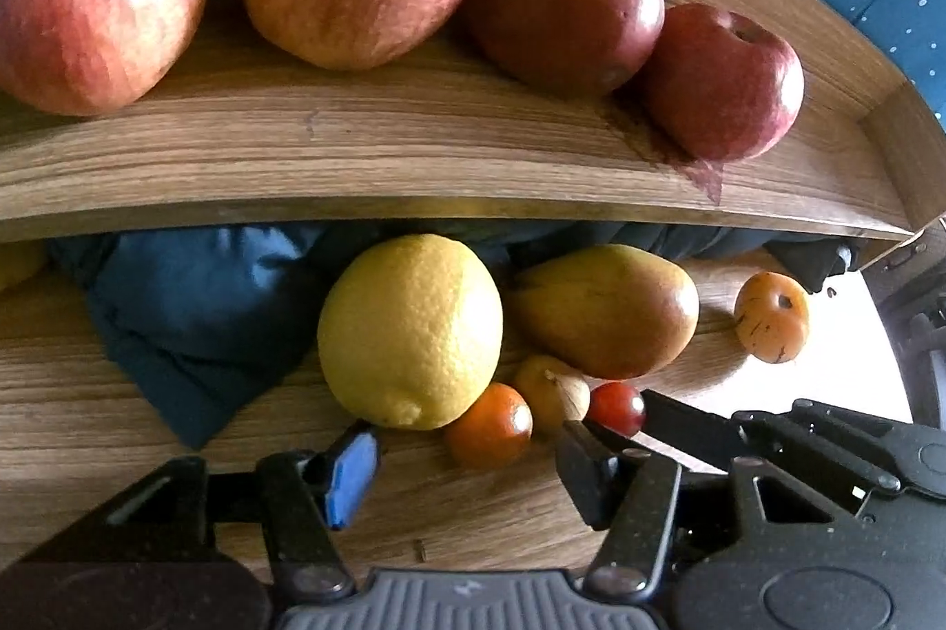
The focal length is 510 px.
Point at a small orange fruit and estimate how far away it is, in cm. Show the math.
Position in the image: (489, 437)
Endpoints: (459, 463), (524, 401)
Span in the image = √((524 − 459)² + (463 − 401)²) = 90 px
Real span ≈ 2.8 cm
Distance from the camera = focal length × real span ÷ span in the image = 510 × 2.8 ÷ 90 = 15.9 cm
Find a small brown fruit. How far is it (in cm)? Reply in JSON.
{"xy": [554, 390], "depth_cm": 16.7}
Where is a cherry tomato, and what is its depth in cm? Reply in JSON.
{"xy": [615, 403], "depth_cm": 17.6}
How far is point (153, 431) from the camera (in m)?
0.136
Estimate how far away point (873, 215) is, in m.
0.245
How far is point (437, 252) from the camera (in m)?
0.141
